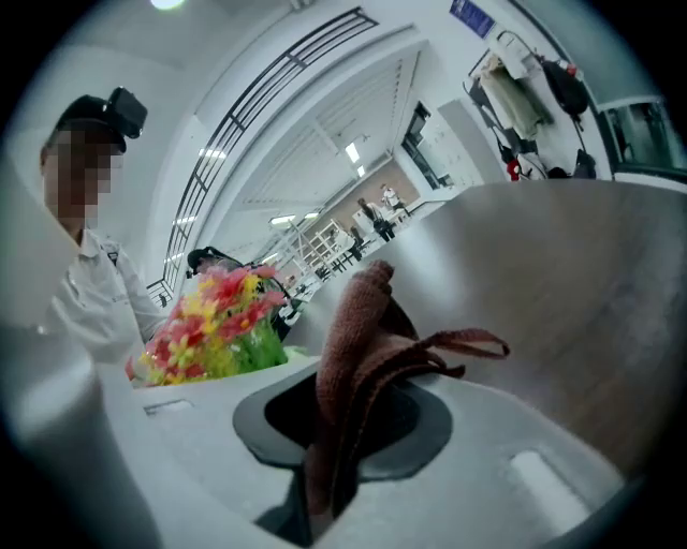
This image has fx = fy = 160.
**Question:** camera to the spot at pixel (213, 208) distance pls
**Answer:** ~224.2 cm

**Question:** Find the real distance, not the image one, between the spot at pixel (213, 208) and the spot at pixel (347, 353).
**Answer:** ~340.5 cm

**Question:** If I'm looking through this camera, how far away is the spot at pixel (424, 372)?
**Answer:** ~7.6 cm

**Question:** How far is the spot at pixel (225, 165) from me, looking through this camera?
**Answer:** ~178.8 cm

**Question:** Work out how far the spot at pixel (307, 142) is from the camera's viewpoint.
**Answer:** ~235.0 cm

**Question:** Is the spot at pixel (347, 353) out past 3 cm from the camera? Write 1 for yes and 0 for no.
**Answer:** 1

